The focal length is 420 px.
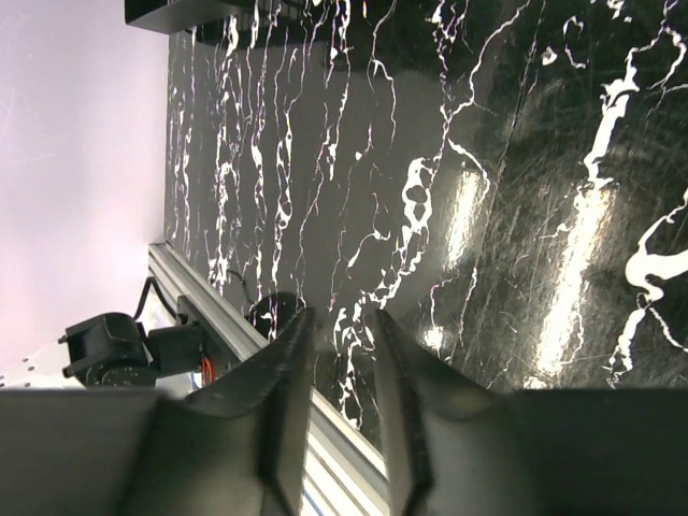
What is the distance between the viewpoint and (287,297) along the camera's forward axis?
387 millimetres

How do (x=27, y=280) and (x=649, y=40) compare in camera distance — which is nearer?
(x=649, y=40)

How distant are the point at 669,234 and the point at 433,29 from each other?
0.162 m

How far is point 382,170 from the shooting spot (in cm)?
27.7

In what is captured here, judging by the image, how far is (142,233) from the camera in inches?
29.66

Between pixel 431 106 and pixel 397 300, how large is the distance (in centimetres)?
12.0

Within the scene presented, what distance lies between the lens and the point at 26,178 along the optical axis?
0.629 meters

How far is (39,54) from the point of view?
591 millimetres

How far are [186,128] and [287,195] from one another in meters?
0.290

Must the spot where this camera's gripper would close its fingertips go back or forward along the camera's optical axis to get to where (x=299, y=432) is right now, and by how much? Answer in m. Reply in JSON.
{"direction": "back", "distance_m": 0.049}

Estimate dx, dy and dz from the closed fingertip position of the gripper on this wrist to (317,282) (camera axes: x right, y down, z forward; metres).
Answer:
(-0.023, -0.003, 0.196)

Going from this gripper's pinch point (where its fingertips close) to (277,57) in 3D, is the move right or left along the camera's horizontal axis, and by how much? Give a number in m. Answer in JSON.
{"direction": "left", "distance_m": 0.061}

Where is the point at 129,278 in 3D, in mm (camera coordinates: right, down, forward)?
(-401, 30, 767)

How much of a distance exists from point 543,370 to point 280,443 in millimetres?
165

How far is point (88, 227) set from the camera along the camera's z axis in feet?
2.295

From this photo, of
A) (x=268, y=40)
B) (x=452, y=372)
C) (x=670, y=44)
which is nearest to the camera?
(x=452, y=372)

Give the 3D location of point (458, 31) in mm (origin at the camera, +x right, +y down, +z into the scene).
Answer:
(59, -123, 223)

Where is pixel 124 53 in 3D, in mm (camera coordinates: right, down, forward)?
(-348, -325, 646)

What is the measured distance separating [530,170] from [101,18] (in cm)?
69.4

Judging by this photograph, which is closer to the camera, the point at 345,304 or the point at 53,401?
the point at 53,401

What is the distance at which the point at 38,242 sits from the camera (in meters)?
0.665

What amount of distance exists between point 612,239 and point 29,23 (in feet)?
2.469

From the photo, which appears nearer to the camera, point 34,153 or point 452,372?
point 452,372

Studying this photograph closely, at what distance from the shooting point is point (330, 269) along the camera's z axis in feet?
1.083

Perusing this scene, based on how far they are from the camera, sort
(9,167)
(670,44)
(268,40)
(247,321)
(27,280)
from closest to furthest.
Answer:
(670,44)
(268,40)
(247,321)
(9,167)
(27,280)

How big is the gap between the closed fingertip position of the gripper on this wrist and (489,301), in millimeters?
103

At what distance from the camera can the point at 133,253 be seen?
29.79 inches
